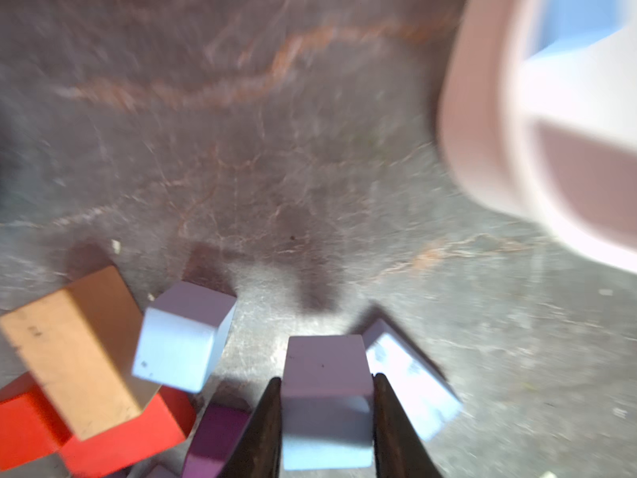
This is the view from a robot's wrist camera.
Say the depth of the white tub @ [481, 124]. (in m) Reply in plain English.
Along the camera's viewing axis, the white tub @ [481, 124] is 0.08 metres out.
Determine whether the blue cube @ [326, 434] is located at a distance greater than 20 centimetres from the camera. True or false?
false
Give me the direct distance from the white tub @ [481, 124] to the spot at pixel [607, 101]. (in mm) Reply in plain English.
The straight-line distance between the white tub @ [481, 124] and the spot at pixel [607, 101] is 104 millimetres.
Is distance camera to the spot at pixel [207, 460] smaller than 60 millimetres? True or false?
false
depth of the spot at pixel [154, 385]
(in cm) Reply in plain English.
From where the picture was taken, the spot at pixel [154, 385] is about 13 centimetres away.
